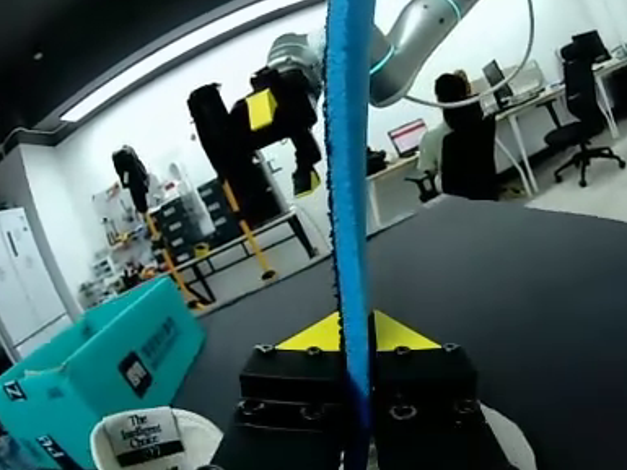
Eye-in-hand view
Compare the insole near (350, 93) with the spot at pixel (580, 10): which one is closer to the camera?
the insole near (350, 93)
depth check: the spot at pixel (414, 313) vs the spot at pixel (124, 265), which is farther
the spot at pixel (124, 265)
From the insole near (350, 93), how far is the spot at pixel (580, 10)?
5.15 m
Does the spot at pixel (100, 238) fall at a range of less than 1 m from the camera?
no
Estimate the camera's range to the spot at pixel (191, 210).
2.85 m
